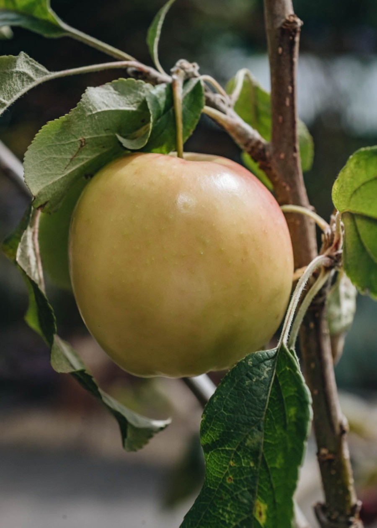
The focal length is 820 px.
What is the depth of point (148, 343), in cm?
27.5
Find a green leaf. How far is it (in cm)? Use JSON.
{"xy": [84, 139], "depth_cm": 28.1}
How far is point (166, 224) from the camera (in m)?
0.266
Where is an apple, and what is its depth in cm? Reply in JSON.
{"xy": [179, 262], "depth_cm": 26.5}
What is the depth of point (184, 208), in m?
0.267
